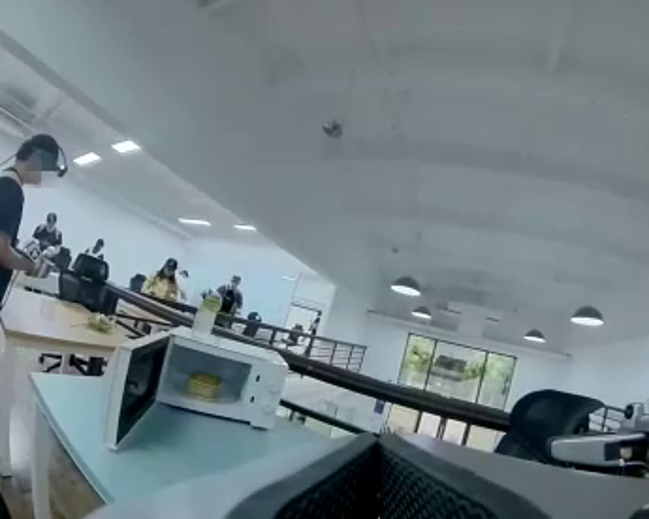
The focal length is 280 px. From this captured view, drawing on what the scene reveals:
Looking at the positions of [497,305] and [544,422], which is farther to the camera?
[497,305]

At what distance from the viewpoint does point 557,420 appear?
1.418 ft

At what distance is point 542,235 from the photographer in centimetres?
356.7

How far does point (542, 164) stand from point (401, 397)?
315.0cm

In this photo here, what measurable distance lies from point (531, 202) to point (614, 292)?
10.019 ft

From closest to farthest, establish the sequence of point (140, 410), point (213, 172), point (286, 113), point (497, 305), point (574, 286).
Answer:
1. point (140, 410)
2. point (213, 172)
3. point (286, 113)
4. point (574, 286)
5. point (497, 305)

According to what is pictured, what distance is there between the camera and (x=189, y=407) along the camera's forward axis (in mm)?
882

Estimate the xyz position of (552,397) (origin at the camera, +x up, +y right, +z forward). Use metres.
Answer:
(-0.339, 0.561, 0.512)

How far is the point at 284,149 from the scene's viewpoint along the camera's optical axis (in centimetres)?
347.0

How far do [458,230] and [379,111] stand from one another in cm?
243.1

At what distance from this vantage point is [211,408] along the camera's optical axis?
0.909 m

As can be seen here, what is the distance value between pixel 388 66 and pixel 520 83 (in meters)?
1.222

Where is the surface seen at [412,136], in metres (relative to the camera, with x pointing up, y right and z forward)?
(1.462, 0.985, 3.104)

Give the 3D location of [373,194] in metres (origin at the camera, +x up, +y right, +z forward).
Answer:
(1.025, 0.743, 4.359)

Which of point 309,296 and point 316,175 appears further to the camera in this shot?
point 309,296

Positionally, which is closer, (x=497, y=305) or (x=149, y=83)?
(x=149, y=83)

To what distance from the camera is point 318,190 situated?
4320 mm

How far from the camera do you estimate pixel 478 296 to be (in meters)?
5.593

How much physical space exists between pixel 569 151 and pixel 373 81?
2.187m

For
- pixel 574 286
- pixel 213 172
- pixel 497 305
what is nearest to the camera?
pixel 213 172

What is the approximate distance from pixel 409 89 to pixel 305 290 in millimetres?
4420

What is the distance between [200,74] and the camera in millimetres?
2257

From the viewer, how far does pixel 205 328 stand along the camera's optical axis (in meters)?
0.977
